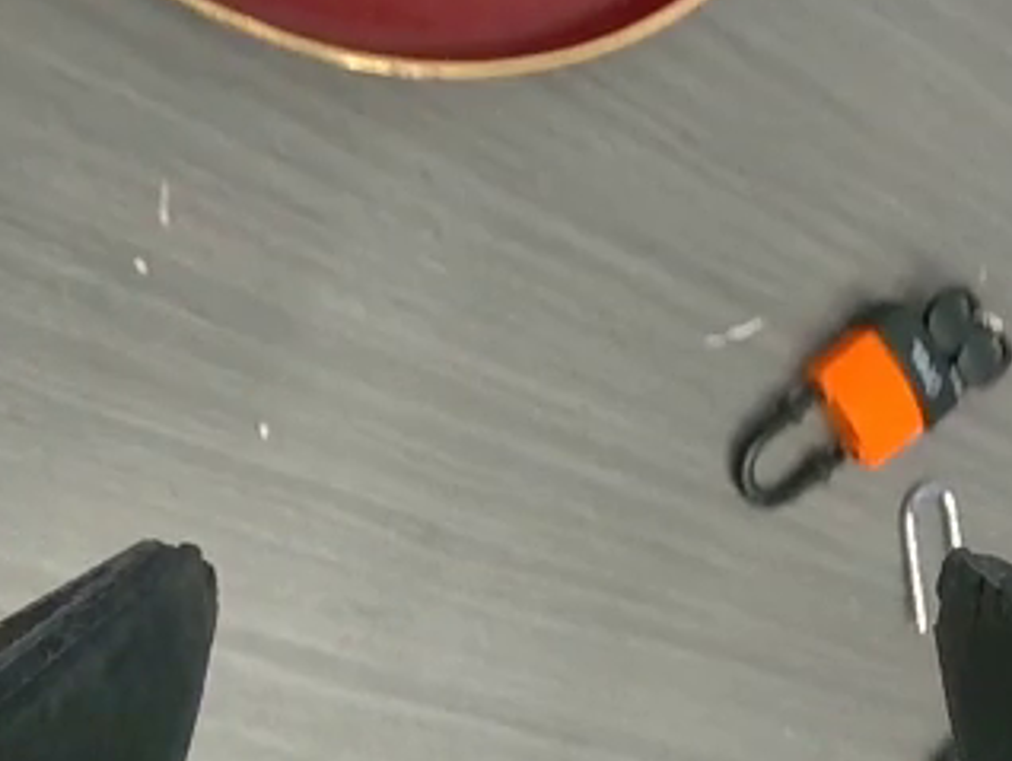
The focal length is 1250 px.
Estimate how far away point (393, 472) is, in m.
0.371
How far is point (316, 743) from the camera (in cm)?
36.8
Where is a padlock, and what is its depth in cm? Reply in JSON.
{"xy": [899, 367], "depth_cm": 42.9}
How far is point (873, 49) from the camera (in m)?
0.437
